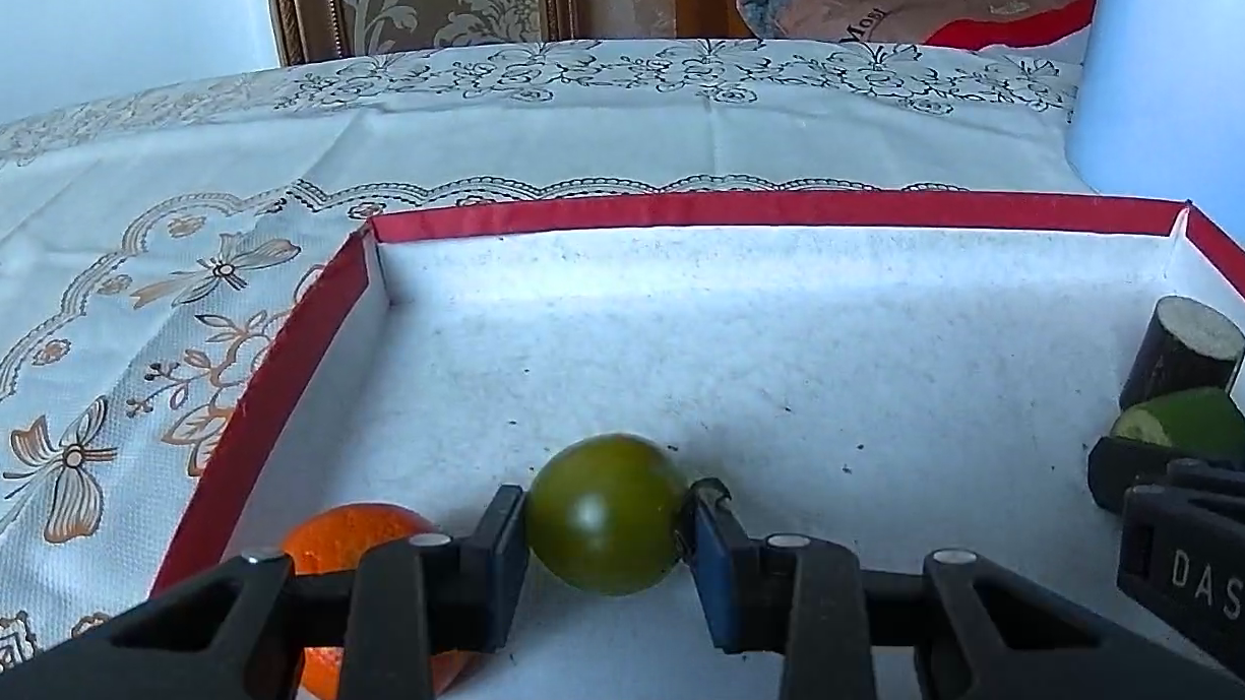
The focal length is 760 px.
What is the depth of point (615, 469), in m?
0.143
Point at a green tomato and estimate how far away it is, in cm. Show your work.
Location: (602, 506)
Endpoints: (593, 590), (615, 433)
Size in pixels = √((615 − 593)² + (590 − 433)²) = 159 px
True size ≈ 3.1 cm
Depth = focal length × true size ÷ size in pixels = 760 × 3.1 ÷ 159 = 14.8 cm
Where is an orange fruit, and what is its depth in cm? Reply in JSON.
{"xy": [330, 543], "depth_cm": 14.0}
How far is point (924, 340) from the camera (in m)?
0.232
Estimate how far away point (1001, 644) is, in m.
0.067
